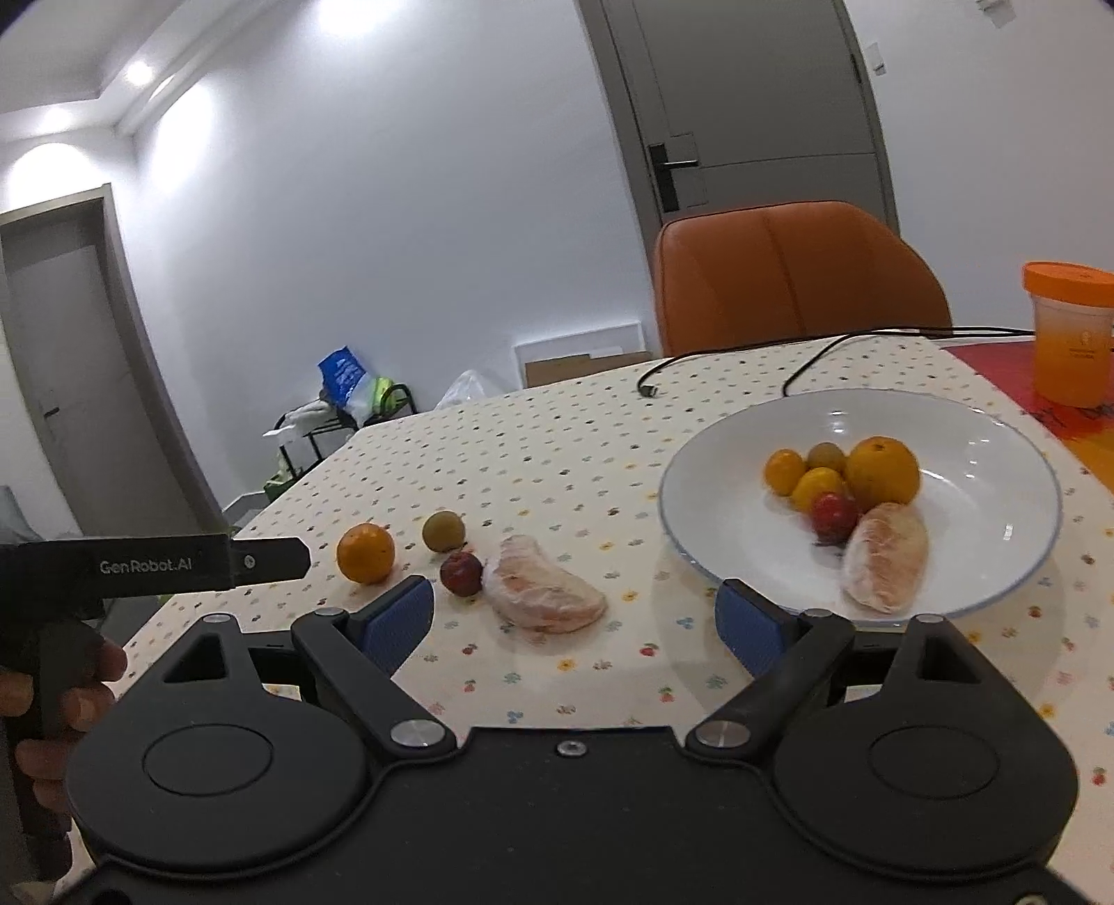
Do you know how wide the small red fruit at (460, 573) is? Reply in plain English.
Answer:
Side to side, the width of the small red fruit at (460, 573) is about 1 inch.
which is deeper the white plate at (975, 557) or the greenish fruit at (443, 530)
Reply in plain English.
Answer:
Measured from the camera, the farther of the white plate at (975, 557) and the greenish fruit at (443, 530) is the greenish fruit.
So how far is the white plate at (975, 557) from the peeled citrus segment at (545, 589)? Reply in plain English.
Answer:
As the crow flies, the white plate at (975, 557) to the peeled citrus segment at (545, 589) is 8 inches.
